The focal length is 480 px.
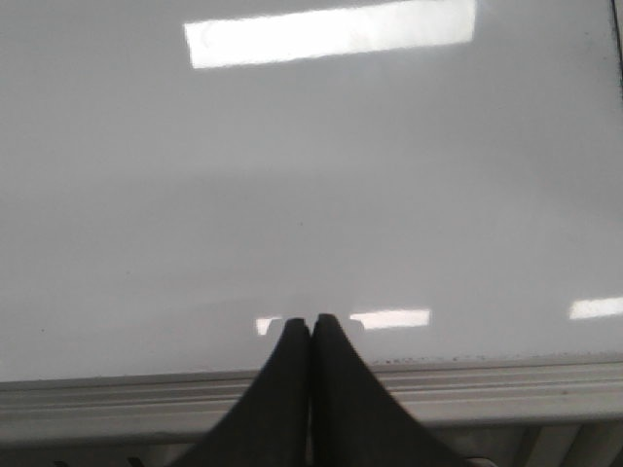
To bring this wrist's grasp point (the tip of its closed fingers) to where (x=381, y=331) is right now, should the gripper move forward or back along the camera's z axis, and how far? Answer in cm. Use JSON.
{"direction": "forward", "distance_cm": 4.7}

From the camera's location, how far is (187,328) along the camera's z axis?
166 millimetres

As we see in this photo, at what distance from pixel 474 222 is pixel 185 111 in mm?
112

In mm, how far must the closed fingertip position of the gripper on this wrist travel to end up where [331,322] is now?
11

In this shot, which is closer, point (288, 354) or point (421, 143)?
point (288, 354)

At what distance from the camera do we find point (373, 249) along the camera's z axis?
0.557 feet

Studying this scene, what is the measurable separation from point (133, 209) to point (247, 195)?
4.1 centimetres

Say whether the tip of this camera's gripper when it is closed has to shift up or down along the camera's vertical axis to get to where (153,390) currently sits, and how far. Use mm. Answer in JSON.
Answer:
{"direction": "down", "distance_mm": 23}

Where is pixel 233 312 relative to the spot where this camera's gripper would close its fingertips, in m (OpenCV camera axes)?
(-0.029, -0.001, 0.049)

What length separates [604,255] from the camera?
0.553 ft

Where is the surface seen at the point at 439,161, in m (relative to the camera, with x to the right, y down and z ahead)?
(0.045, -0.022, 0.174)

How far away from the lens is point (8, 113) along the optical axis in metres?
0.17

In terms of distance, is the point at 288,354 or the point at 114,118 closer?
the point at 288,354

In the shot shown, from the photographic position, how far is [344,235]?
0.559ft

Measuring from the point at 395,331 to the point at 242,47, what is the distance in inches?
4.60

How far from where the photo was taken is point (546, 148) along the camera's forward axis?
0.17 meters

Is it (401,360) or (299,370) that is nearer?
(299,370)

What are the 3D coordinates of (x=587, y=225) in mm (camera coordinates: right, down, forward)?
(96, 1, 170)

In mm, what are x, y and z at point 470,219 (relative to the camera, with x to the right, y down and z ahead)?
(56, -1, 171)

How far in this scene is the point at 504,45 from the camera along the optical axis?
17.7 cm

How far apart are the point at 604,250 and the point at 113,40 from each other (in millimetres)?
192

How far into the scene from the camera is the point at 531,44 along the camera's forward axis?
6.97 inches

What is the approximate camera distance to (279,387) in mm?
82

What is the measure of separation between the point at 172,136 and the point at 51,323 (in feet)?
0.25

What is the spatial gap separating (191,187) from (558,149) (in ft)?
0.44
